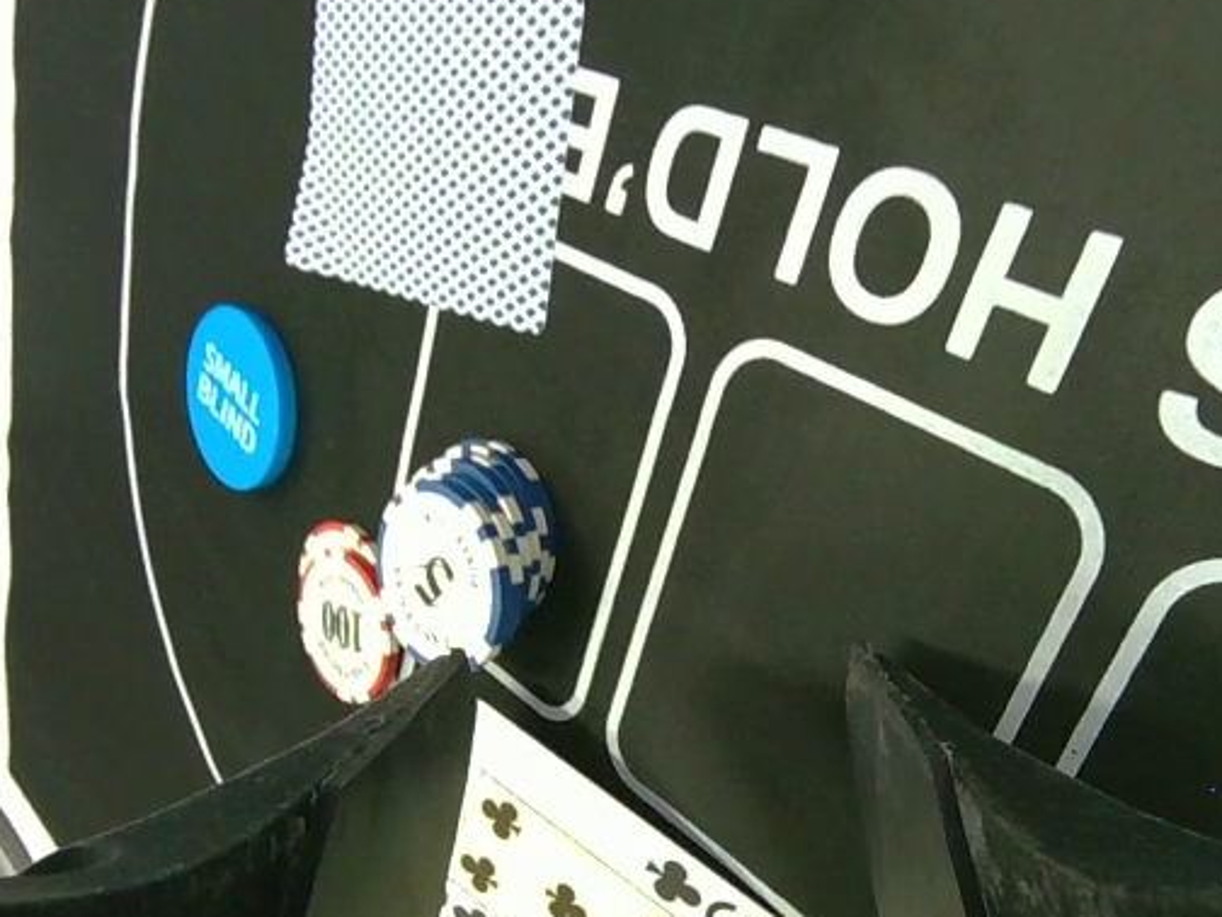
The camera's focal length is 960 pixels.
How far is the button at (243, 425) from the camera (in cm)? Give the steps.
True span ≈ 5.0 cm
Edges: (235, 306), (248, 492)
Apparent span = sqrt((248 - 235)^2 + (492 - 306)^2) = 186 px
Distance from the camera = focal length * true span / apparent span = 960 * 5.0 / 186 = 25.8 cm
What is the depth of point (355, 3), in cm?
21.2
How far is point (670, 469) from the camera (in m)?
0.175
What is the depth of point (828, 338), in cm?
15.2
